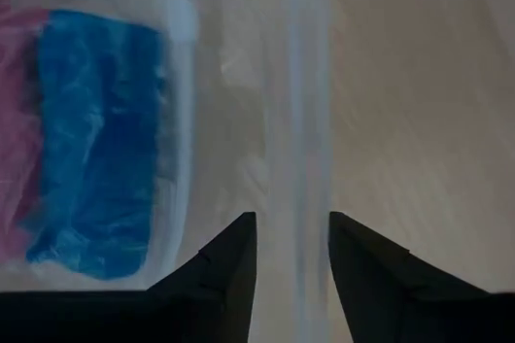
Q1. What planar move lines the claw up with the bright blue soft bandage roll, no forward motion? Use a full sentence.
A1. The in-plane displacement between the gripper axis and the bright blue soft bandage roll amounts to 7.3 centimetres left and 5.6 centimetres up.

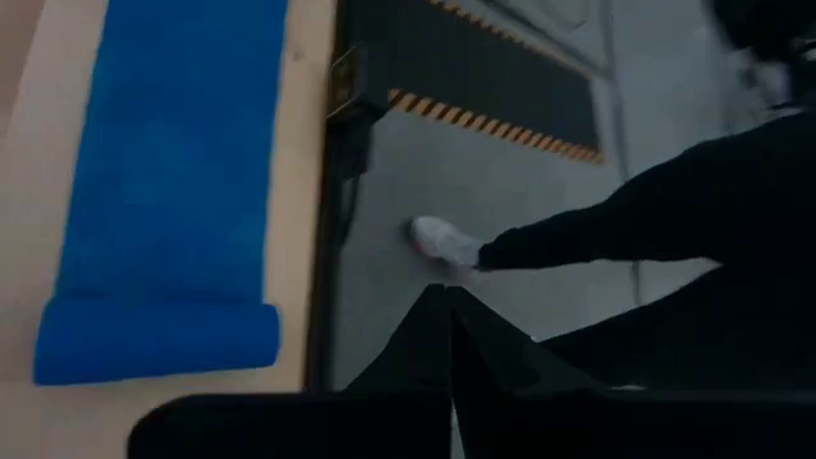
Q2. What planar move lines the claw up with the blue roll at <106, 339>, no forward motion? Use a full sentence.
A2. The in-plane displacement between the gripper axis and the blue roll at <106, 339> amounts to 14.5 centimetres left and 5.1 centimetres down.

